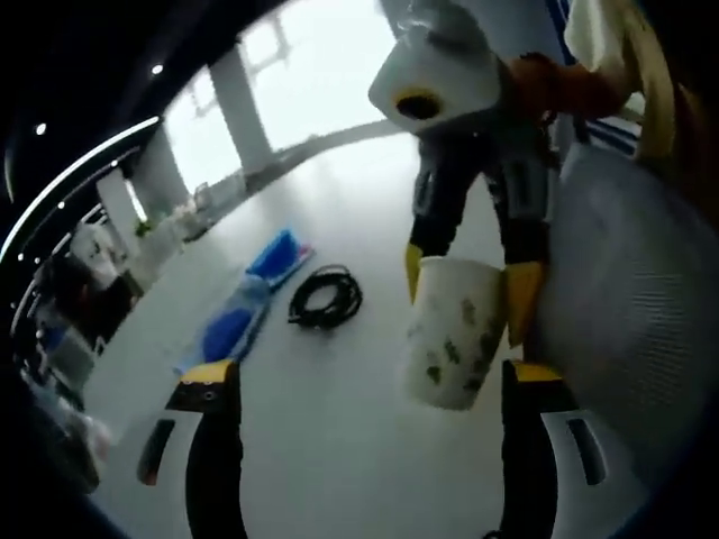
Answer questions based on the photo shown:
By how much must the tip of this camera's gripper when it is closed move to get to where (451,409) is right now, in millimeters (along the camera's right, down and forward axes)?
(48, 30, -16)

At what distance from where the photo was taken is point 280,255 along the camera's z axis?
0.447m

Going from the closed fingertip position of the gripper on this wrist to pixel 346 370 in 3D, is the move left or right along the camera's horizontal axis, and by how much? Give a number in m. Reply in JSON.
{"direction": "left", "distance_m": 0.021}

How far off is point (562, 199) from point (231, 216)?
1257 millimetres

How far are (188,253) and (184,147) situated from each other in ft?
11.676

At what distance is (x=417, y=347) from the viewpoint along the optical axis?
4.94 inches

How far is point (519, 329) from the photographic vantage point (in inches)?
4.07

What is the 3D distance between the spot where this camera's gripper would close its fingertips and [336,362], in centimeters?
14.6

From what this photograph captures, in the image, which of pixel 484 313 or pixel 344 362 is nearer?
pixel 484 313

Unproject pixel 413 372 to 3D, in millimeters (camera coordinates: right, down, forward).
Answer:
(25, 60, 122)

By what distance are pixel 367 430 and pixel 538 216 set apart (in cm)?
21.4

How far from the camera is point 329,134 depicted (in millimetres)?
2188

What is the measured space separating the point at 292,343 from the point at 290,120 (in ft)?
8.689

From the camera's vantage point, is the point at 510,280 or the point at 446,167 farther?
the point at 446,167

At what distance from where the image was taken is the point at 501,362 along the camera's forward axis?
0.193m

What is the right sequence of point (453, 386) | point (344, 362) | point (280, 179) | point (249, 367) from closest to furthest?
point (453, 386), point (344, 362), point (249, 367), point (280, 179)

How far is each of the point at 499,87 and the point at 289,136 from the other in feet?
9.120

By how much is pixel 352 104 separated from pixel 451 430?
2.458 m

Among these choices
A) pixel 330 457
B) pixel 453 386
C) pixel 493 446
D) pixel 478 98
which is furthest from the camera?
pixel 330 457

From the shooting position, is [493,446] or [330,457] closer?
[493,446]

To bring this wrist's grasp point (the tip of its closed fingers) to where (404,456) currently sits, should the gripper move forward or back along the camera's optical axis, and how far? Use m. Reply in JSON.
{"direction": "forward", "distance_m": 0.027}

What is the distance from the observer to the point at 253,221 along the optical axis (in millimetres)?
805

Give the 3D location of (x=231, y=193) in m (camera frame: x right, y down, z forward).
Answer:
(-1.487, -0.764, 2.213)

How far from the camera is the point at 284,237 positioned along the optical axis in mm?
459

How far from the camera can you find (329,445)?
0.174 metres

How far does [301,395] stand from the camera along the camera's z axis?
0.740 feet

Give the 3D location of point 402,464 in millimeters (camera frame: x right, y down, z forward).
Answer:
(29, 168, 145)
